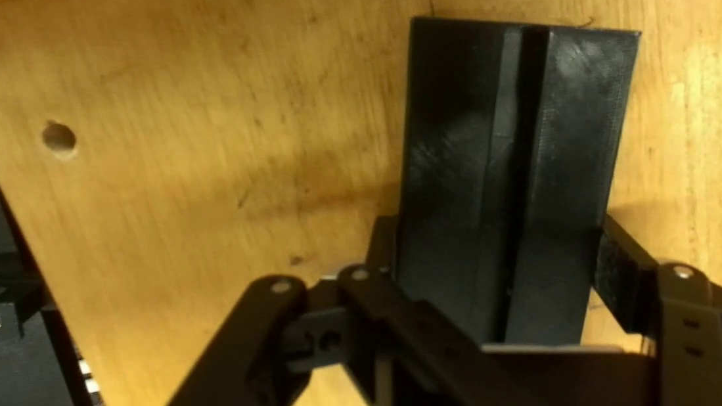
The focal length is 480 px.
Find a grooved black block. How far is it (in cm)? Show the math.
Pixel: (519, 86)
Edges: (403, 176), (608, 189)
Apparent span = √((608 - 403)² + (189 - 176)²) = 205 px
True span ≈ 6.3 cm
Depth = focal length × true span / apparent span = 480 × 6.3 / 205 = 14.8 cm
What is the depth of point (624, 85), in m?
0.140
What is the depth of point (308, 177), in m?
0.157
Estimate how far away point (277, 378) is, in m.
0.100
